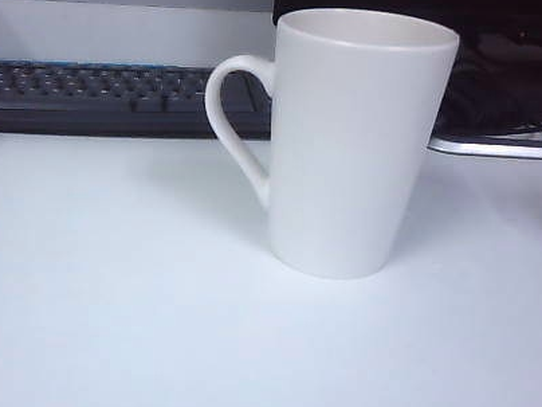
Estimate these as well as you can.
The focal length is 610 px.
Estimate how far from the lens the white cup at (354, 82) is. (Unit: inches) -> 10.5 in.
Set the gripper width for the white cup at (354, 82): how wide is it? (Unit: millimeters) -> 117 mm.
